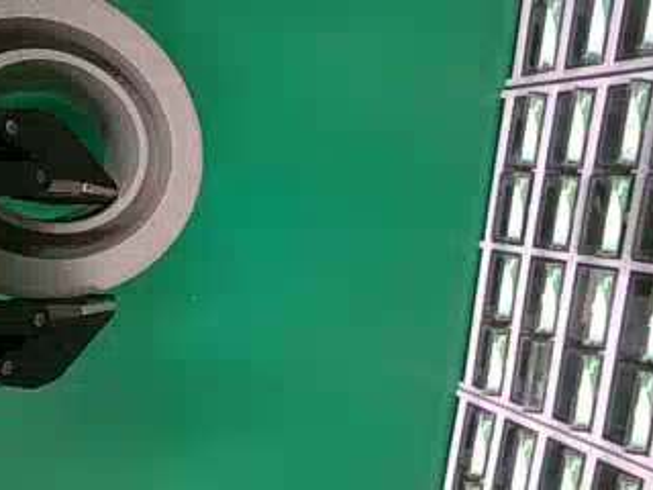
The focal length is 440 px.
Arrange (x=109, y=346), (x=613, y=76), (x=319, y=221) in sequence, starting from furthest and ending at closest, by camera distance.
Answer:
1. (x=613, y=76)
2. (x=319, y=221)
3. (x=109, y=346)

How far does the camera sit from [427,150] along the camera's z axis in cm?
41.2

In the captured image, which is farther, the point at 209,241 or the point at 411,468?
the point at 411,468

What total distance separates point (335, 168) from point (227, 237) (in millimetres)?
104

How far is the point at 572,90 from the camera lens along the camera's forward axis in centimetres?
43.4

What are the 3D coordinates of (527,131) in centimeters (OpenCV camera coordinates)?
(20.2, -11.4, 46.0)

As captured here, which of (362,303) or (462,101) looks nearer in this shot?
(362,303)

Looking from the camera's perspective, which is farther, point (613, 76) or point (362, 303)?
point (613, 76)

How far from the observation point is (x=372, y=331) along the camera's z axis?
1.293 feet

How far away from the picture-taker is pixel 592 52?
0.424 meters

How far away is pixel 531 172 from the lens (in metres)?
0.456

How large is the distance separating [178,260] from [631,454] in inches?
15.99

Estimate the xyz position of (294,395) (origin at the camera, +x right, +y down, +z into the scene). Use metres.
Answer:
(-0.025, 0.117, 0.342)

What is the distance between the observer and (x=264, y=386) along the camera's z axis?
320 millimetres

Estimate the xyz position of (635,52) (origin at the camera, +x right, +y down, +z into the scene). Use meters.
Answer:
(0.269, -0.168, 0.404)

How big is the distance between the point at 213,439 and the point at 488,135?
39.7 cm

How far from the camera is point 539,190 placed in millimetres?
450

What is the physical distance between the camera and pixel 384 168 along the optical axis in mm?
377

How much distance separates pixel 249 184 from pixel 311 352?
0.467 feet

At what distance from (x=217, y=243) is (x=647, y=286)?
357 millimetres

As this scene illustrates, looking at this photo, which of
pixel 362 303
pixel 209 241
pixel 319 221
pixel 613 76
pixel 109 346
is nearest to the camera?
pixel 109 346

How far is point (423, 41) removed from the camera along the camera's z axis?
387 millimetres

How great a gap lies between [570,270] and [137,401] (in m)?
0.390
